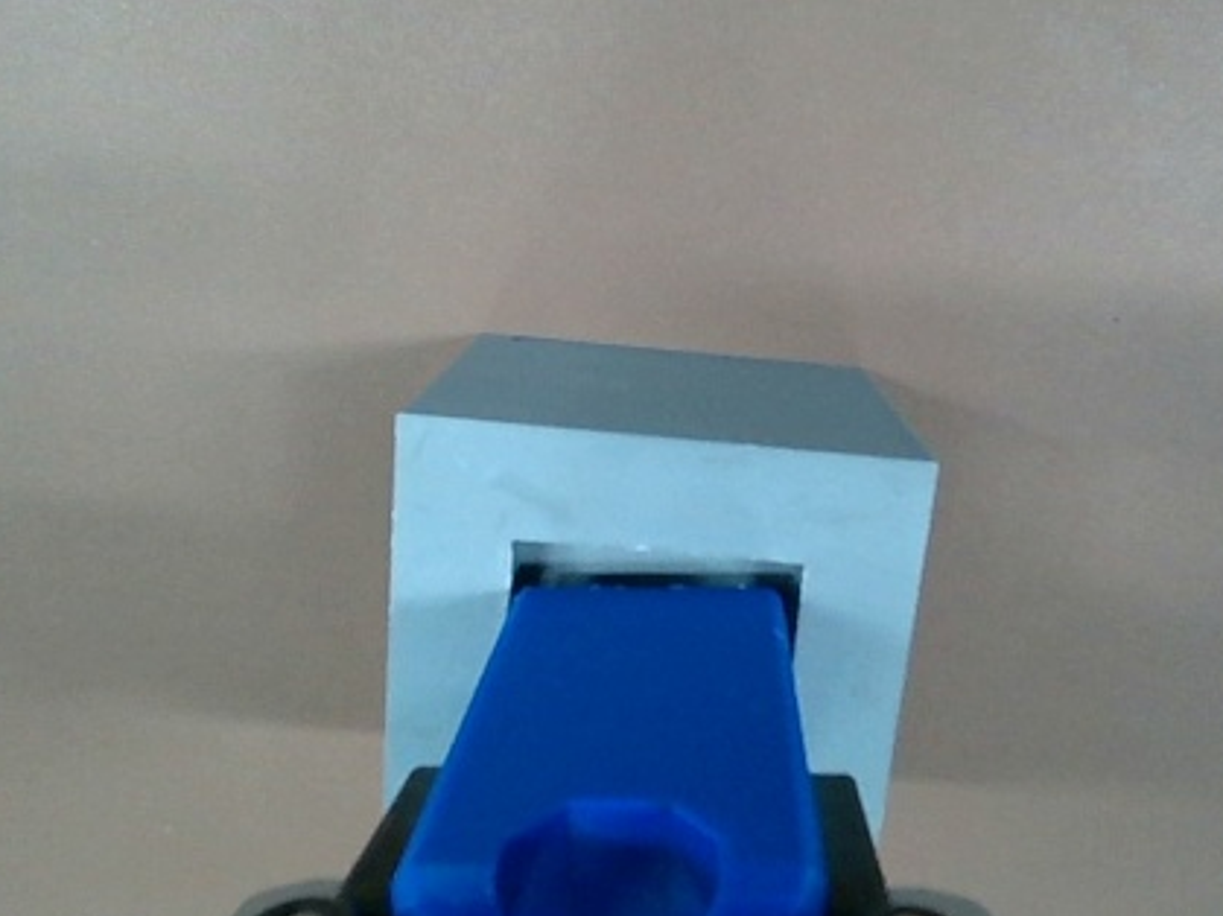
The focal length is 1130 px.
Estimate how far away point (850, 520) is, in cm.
19.0
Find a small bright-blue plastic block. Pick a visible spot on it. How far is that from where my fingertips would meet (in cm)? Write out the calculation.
Where the fingertips would meet: at (649, 805), depth ≈ 15.5 cm
Small bright-blue plastic block: at (611, 885), depth ≈ 13.1 cm
Forward = object depth - fingertip depth = 13.1 - 15.5 = -2.4 cm
Right of the fingertips ≈ -0.3 cm
Down from the fingertips ≈ 0.1 cm
Distance = sqrt(forward^2 + right^2 + down^2) = sqrt((-2.4)^2 + (-0.3)^2 + 0.1^2) = 2.4 cm
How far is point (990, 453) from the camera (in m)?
0.271
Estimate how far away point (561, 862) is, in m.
0.130
